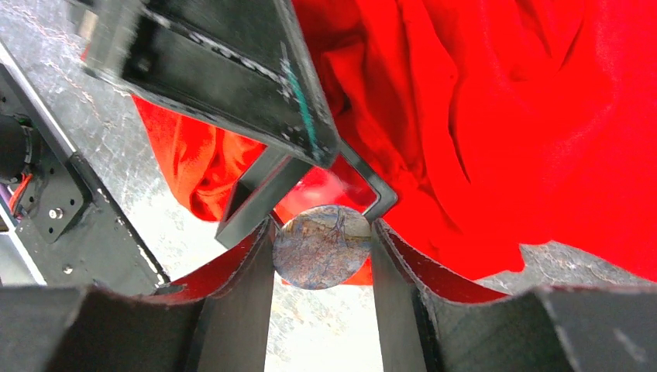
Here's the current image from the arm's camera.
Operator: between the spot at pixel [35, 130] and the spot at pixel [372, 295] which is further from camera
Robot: The spot at pixel [35, 130]
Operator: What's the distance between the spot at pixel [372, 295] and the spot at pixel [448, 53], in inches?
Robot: ~6.2 inches
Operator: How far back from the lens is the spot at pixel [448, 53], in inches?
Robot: ~6.6 inches
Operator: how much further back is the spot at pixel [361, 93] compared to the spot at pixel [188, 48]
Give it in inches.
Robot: ~3.4 inches
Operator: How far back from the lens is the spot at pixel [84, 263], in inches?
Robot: ~12.3 inches
